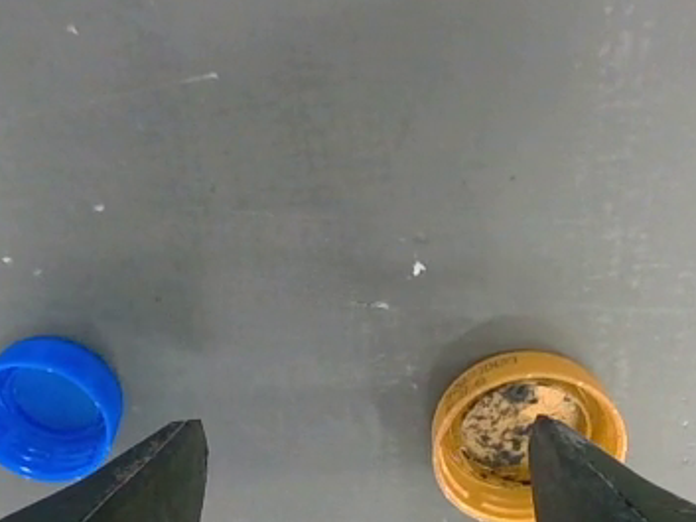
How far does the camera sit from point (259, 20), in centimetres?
I'd say 13.7cm.
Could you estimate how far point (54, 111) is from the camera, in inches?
That's 5.7in.
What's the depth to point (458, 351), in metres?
0.162m.
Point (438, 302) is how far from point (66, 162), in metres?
Roughly 0.077m in a straight line.
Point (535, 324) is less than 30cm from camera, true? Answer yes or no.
Yes.
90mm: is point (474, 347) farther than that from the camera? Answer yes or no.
Yes.
